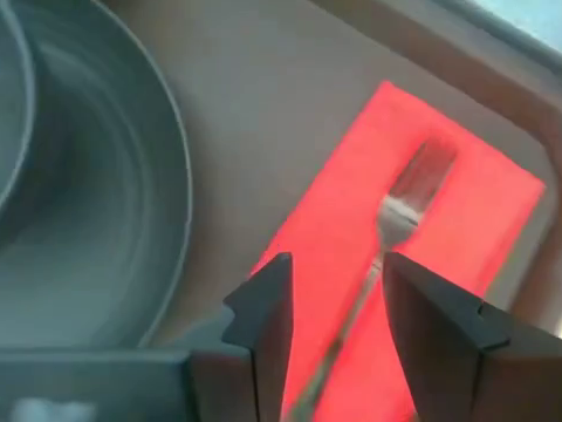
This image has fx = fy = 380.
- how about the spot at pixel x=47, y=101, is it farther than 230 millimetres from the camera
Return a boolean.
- false
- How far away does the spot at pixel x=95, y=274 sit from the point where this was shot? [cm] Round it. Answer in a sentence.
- The spot at pixel x=95, y=274 lies at roughly 21 centimetres from the camera.
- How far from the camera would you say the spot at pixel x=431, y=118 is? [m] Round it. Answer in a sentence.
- In this image, the depth of the spot at pixel x=431, y=118 is roughly 0.24 metres.
